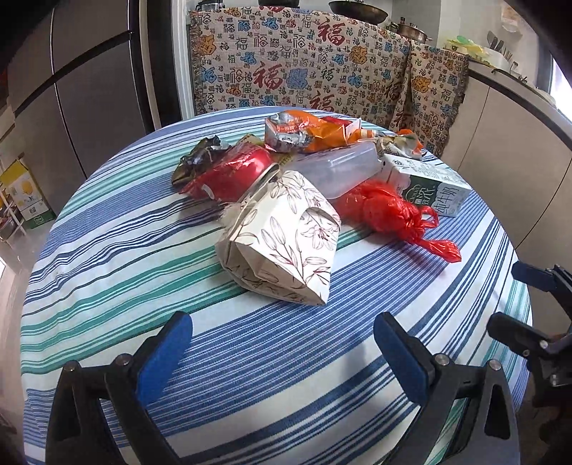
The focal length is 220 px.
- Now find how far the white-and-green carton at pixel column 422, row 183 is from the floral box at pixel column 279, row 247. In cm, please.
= 16.9
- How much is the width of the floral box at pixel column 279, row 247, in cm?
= 7.1
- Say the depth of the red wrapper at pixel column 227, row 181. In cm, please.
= 15.7
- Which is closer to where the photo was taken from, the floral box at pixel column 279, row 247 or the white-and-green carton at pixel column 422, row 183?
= floral box
